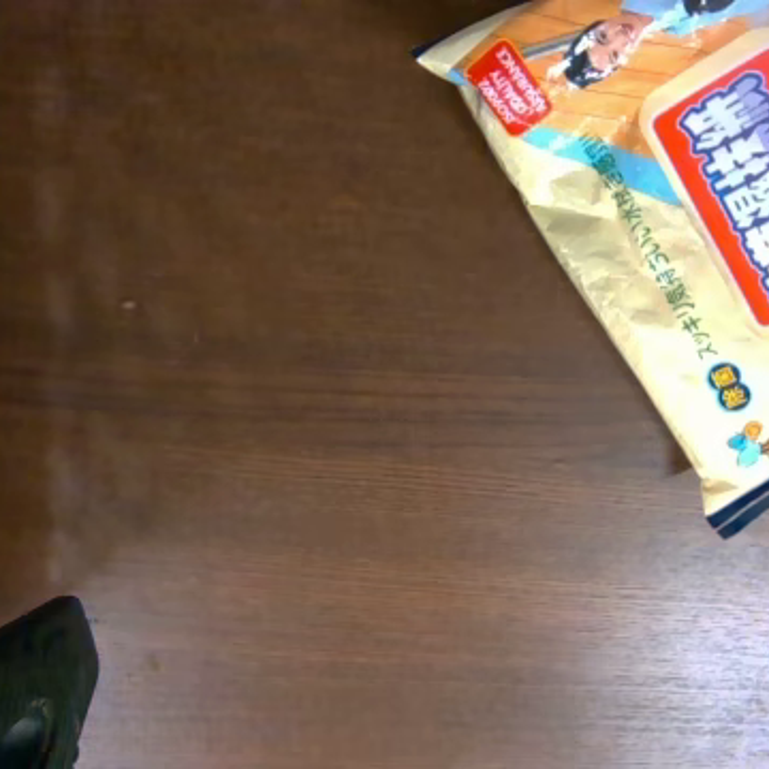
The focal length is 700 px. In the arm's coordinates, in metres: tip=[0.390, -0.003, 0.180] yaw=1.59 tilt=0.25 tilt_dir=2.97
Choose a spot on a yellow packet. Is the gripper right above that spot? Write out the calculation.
Yellow packet: at (667, 110)
Where the gripper would land: (416, 371)
Gap right in the picture ~ 0.084 m
Gap up in the picture ~ 0.096 m
Picture right, in the arm's axes = (cos(yaw), sin(yaw)) = (cos(1.59), sin(1.59)) = (-0.019, 1.000)
Picture up, in the arm's axes = (-sin(yaw), cos(yaw)) = (-1.000, -0.019)
Move = gap right * picture right + gap up * picture up = 0.084 * (-0.019, 1.000) + 0.096 * (-1.000, -0.019) = (-0.098, 0.082) m
Goal = tip + move = (0.390, -0.003) + (-0.098, 0.082) = (0.292, 0.079) m
Length of the move = sqrt((-0.098)**2 + 0.082**2) = 0.128 m
Lined up (within 0.02 m)? 0.128 >= 0.02, so no
